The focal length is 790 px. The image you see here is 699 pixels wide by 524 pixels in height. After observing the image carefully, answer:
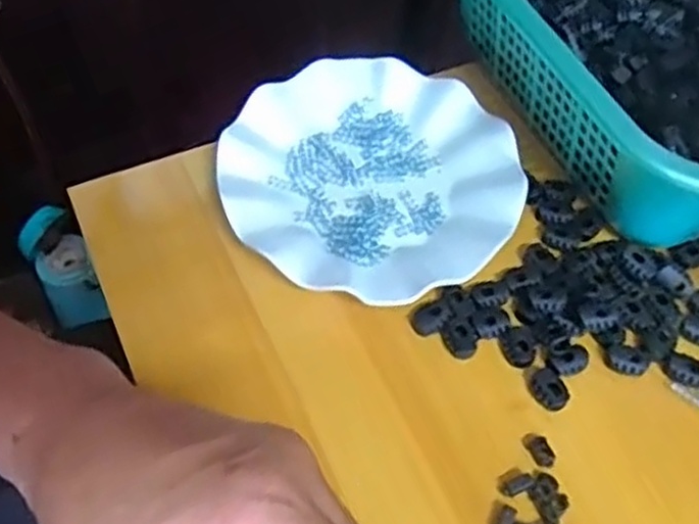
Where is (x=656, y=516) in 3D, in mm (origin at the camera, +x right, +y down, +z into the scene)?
(148, 122, 396)

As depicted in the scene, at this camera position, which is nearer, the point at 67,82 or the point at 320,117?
the point at 320,117

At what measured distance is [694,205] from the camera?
1.460 ft

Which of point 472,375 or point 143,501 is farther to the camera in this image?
point 472,375

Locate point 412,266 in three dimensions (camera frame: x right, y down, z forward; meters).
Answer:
(0.037, 0.002, 0.463)

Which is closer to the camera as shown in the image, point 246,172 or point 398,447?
point 398,447

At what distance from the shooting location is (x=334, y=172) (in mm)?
502

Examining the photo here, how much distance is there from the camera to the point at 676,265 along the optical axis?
18.51 inches

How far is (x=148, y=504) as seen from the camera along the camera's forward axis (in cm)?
23.9

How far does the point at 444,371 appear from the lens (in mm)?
436

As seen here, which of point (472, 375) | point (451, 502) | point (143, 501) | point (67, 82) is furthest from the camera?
point (67, 82)

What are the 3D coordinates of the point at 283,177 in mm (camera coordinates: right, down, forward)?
(-42, -53, 496)

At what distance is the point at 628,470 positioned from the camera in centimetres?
40.7

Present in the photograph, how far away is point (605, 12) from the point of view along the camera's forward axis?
1.817 ft

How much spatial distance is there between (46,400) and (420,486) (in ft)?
0.649

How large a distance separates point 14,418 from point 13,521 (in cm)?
19.8

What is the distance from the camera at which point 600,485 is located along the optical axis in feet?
1.315

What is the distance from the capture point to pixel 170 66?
0.701 m

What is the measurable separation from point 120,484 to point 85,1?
1.627ft

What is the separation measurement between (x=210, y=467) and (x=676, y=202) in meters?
0.319

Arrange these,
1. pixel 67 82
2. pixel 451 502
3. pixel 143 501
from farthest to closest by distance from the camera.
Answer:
pixel 67 82 → pixel 451 502 → pixel 143 501

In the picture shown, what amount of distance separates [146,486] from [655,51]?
421 millimetres

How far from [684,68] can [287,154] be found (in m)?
0.253
